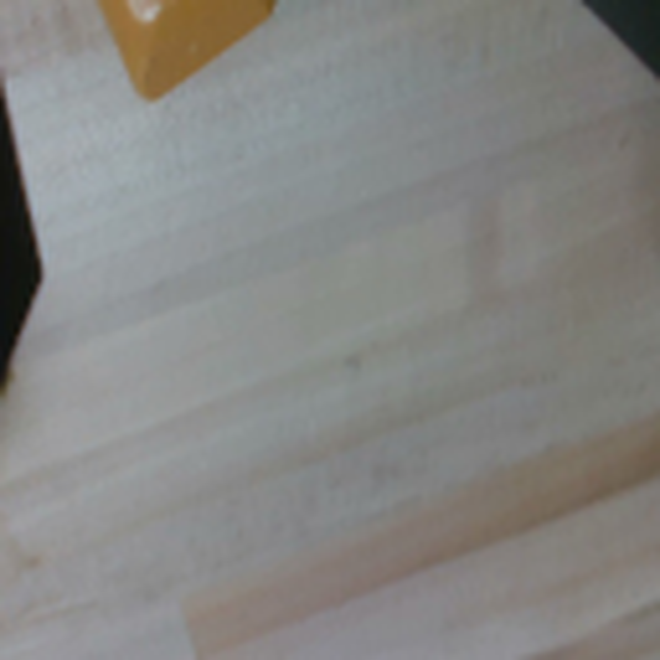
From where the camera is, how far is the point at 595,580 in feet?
1.106

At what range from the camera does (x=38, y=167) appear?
21.7cm

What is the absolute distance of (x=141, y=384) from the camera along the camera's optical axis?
0.824 ft

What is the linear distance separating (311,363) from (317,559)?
8.0 cm

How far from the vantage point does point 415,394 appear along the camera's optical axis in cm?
27.4

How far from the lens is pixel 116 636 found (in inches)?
11.56

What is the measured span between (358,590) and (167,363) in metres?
0.130

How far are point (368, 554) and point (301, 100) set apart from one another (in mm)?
164

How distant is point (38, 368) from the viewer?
0.241 metres

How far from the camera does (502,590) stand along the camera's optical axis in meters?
0.329

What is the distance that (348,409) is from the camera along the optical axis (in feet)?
0.892

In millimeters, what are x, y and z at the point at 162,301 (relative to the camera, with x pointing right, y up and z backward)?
(-64, 8, -242)

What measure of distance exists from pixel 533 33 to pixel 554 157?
0.036m

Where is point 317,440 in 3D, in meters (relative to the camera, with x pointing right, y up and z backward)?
(-0.006, -0.037, -0.275)

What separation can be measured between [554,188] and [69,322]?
18.7 centimetres

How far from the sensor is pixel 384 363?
0.266m

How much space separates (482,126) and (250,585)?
0.184m

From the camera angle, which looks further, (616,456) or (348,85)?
(616,456)

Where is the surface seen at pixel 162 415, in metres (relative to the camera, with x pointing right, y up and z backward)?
(-0.068, -0.026, -0.258)
